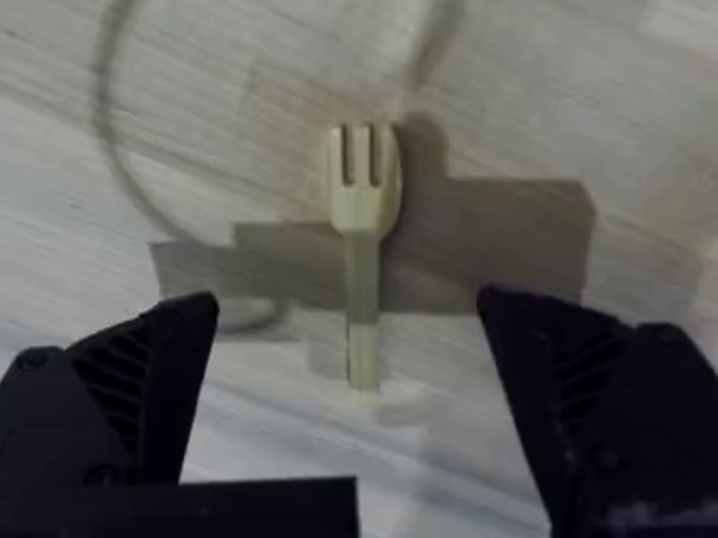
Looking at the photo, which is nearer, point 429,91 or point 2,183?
point 429,91

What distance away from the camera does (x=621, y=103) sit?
16.9cm

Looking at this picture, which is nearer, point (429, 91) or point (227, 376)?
point (429, 91)

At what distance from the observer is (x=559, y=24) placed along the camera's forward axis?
159 mm

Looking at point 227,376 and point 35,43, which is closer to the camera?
point 35,43

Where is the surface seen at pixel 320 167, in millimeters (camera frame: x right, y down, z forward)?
(-13, -33, 186)

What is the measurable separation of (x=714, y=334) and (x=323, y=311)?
0.140 metres

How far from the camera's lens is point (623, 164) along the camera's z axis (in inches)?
7.04

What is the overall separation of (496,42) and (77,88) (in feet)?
0.418

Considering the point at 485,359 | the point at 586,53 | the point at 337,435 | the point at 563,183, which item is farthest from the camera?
the point at 337,435

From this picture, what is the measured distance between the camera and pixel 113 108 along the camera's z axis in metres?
0.180

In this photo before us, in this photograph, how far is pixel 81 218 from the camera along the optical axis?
7.98 inches

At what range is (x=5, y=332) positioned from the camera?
0.235 meters

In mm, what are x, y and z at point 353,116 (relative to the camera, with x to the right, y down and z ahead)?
(-2, -47, 176)

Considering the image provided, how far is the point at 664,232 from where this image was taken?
19.0 centimetres

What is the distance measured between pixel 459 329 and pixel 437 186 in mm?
59

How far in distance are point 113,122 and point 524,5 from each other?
0.128 metres

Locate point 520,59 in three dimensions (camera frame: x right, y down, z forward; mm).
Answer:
(46, -59, 164)

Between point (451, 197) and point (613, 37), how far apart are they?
0.064 metres

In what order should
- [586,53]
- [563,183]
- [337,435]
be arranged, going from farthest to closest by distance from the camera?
[337,435] → [563,183] → [586,53]

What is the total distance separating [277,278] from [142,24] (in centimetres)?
9.3

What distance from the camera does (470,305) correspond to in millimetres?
211

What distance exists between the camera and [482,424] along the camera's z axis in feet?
0.795
